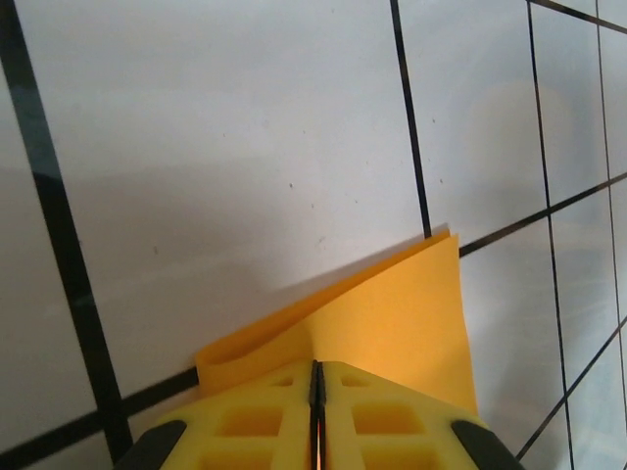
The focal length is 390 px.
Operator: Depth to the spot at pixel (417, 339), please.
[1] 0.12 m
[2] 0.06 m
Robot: 1
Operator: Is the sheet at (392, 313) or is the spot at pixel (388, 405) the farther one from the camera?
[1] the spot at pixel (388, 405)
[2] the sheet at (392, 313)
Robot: 2
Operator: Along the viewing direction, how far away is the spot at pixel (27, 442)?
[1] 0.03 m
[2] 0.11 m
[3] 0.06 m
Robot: 3
